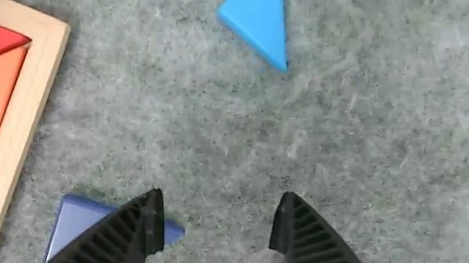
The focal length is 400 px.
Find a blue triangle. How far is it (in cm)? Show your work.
Pixel: (253, 11)
Edges: (218, 9), (282, 6)
Size in the image = √((282 − 218)² + (9 − 6)²) = 64 px
Actual size ≈ 2.4 cm
Distance = focal length × actual size / size in the image = 400 × 2.4 / 64 = 15.0 cm
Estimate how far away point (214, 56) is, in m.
0.158
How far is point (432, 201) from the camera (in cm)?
17.6
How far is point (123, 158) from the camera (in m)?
0.157
